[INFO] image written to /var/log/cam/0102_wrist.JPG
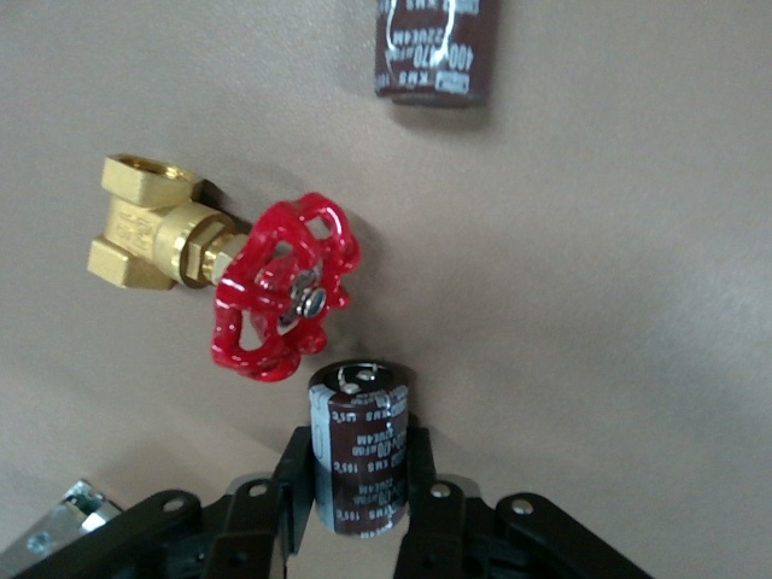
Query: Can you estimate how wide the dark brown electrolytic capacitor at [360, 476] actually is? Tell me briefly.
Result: Best guess: 28 mm.
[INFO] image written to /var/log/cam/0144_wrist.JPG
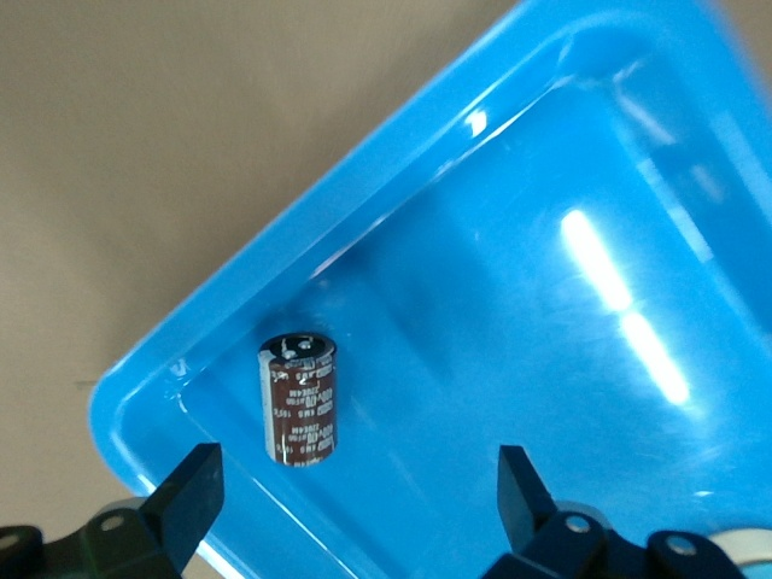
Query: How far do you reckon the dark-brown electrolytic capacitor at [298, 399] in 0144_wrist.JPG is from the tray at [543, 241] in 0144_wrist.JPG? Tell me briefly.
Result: approx 108 mm
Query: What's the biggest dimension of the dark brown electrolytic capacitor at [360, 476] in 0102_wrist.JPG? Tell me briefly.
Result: I make the dark brown electrolytic capacitor at [360, 476] in 0102_wrist.JPG about 52 mm.
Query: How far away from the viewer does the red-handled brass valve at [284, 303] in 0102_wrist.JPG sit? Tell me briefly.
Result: Its depth is about 108 mm.
